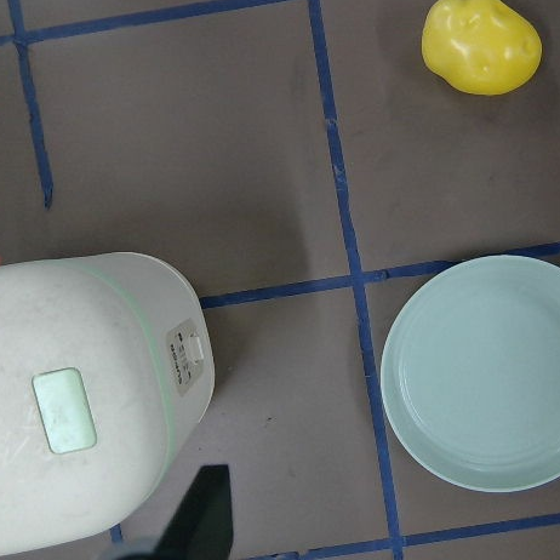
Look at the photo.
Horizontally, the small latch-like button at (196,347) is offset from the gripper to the left.
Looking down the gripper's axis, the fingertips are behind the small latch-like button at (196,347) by 9.8 inches.
